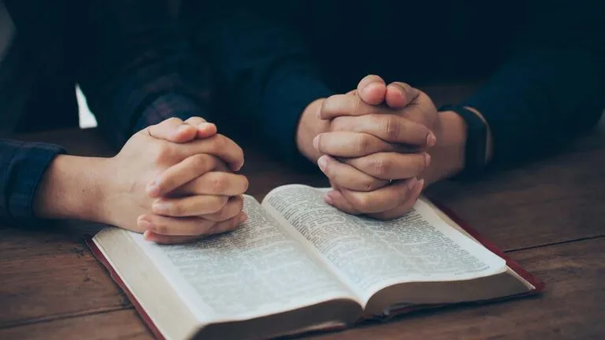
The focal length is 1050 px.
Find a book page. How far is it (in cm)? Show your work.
Location: (381, 244)
Opposite edges: (263, 204), (504, 270)
Apparent size = sqrt((504 - 263)^2 + (270 - 204)^2) = 250 px
Actual size ≈ 19.5 cm
Depth = focal length * actual size / apparent size = 1050 * 19.5 / 250 = 81.9 cm
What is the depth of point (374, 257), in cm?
78.0
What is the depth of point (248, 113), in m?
1.06
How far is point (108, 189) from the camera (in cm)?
82.2
